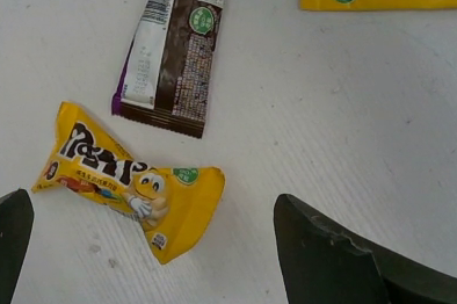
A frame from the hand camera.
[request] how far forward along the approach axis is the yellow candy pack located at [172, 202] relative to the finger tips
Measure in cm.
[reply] 5.9
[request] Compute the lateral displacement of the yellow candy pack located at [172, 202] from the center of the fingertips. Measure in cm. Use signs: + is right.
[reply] 0.7
